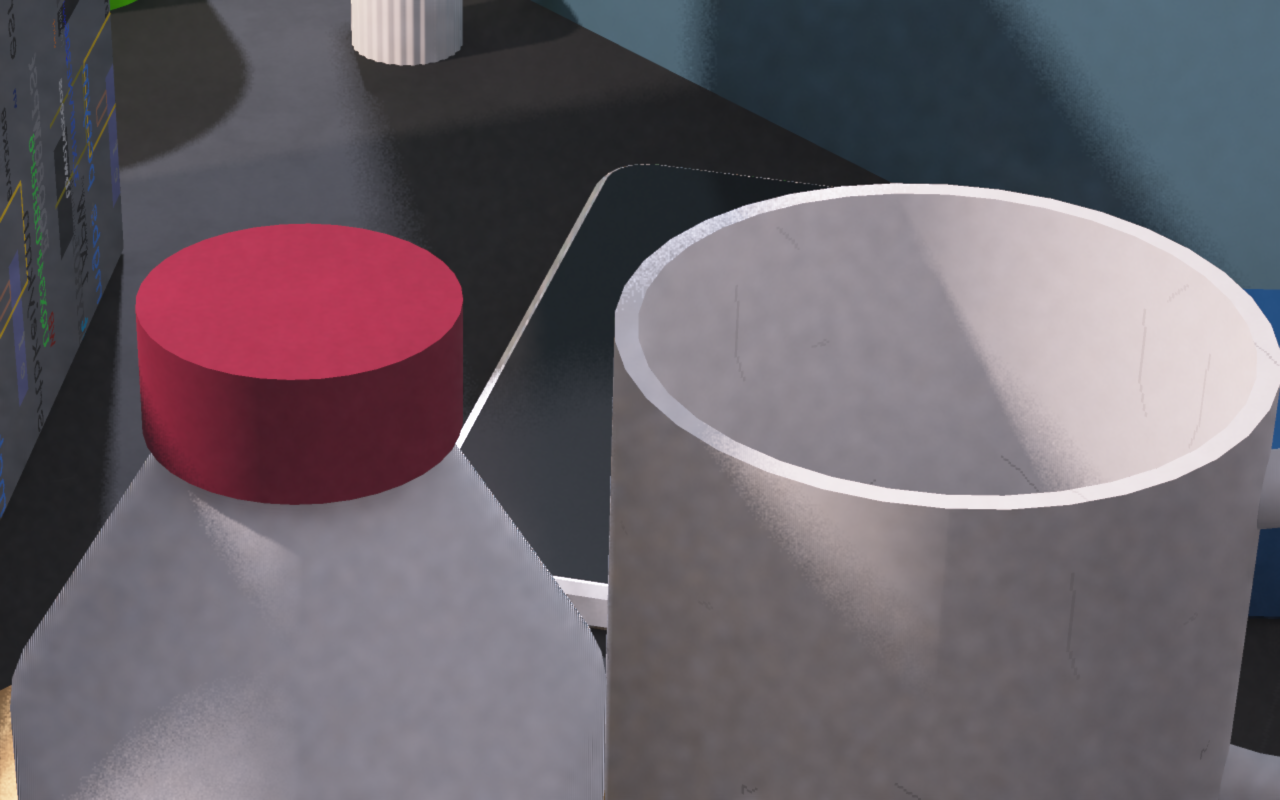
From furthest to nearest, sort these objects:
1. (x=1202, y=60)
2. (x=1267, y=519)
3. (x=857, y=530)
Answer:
(x=1202, y=60) → (x=1267, y=519) → (x=857, y=530)

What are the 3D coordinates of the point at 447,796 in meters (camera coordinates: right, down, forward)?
(-0.018, 0.036, 0.312)

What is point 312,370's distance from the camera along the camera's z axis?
30.0 centimetres

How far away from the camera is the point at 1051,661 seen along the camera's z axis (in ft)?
1.330

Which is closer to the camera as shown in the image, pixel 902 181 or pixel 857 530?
pixel 857 530

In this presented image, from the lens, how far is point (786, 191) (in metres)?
0.626

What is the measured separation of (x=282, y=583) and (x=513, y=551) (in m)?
0.027

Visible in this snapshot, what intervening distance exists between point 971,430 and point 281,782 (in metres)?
0.193

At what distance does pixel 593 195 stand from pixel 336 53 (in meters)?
0.094

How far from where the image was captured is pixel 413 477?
309 millimetres

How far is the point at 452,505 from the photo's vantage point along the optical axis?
0.317m

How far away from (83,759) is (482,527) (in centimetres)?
4.3

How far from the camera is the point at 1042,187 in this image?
0.617 m

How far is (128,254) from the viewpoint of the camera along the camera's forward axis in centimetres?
61.5

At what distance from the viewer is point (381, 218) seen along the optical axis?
63.0cm

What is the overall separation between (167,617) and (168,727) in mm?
10

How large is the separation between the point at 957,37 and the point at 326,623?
33.7 centimetres

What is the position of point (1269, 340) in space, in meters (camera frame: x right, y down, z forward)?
(0.080, -0.008, 0.430)

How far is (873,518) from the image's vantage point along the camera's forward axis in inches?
15.56

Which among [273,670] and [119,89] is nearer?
[273,670]

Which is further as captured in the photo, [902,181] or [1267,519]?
[902,181]

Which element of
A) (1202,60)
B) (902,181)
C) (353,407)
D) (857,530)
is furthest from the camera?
(902,181)

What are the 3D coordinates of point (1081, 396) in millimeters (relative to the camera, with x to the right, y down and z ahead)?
(61, 0, 470)
